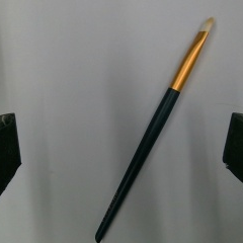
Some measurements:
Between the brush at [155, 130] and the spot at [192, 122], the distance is 1 in.
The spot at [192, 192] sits 5 in from the camera.
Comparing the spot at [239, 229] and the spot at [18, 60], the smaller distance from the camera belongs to the spot at [239, 229].
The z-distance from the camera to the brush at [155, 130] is 5 in.
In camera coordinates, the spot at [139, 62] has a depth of 5 in.
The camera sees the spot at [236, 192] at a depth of 5 in.
